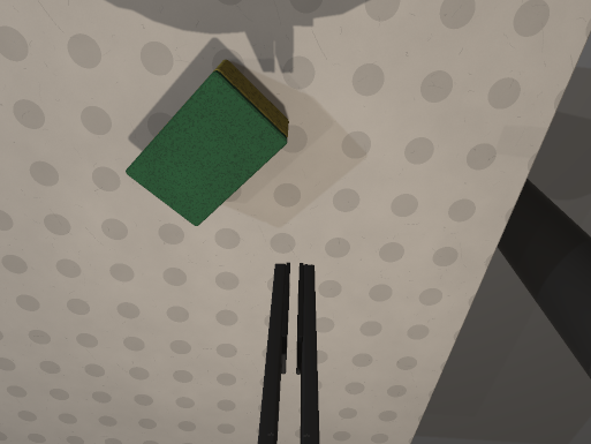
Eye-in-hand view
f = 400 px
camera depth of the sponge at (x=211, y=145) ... 8.9 inches.
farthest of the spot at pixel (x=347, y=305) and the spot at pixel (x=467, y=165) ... The spot at pixel (x=347, y=305).
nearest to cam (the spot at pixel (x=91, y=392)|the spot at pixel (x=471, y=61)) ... The spot at pixel (x=471, y=61).
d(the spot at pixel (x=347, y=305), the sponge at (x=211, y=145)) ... 7.5 inches.
